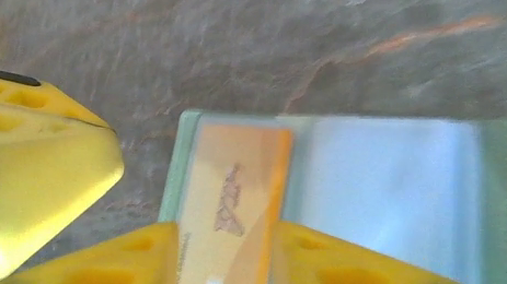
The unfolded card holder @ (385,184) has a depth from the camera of 17 centimetres.
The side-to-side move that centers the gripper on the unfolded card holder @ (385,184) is 6 centimetres to the right.
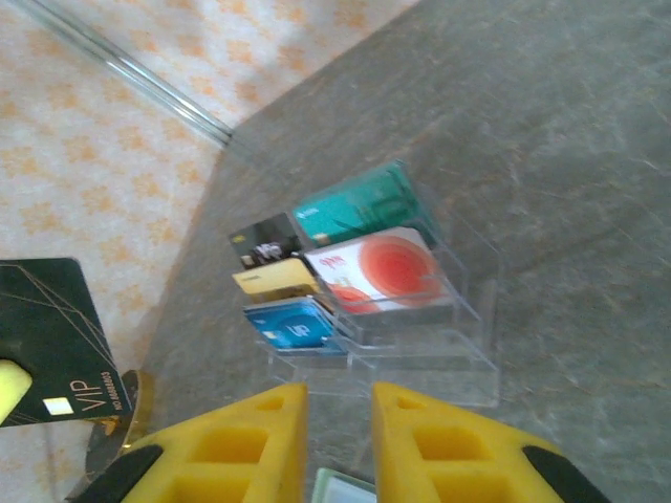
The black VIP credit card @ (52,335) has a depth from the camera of 15 centimetres.
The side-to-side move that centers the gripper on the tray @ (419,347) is 6 centimetres to the right.
